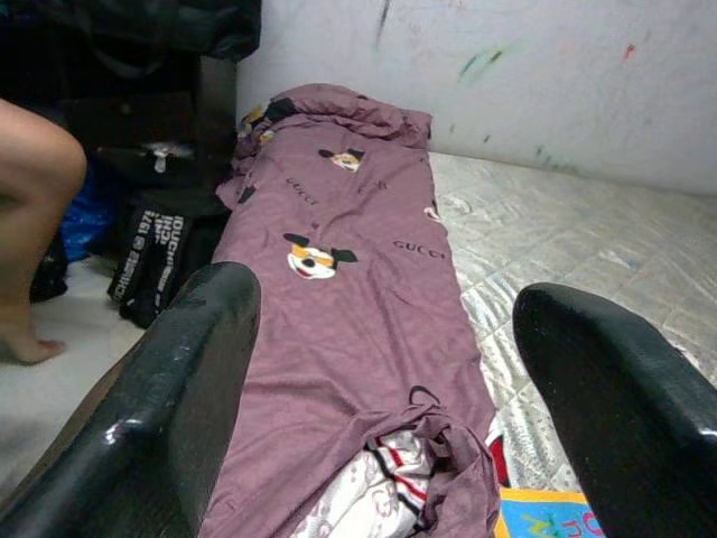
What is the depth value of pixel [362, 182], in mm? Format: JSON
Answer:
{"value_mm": 1067}
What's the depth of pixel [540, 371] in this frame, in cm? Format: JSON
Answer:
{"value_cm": 9.3}
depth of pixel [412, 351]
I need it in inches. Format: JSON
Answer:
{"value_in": 24.7}
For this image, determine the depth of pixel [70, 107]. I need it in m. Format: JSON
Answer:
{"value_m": 0.982}
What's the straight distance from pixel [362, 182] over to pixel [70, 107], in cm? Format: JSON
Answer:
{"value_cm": 65.6}
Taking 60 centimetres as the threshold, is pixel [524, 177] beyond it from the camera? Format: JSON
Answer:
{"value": true}
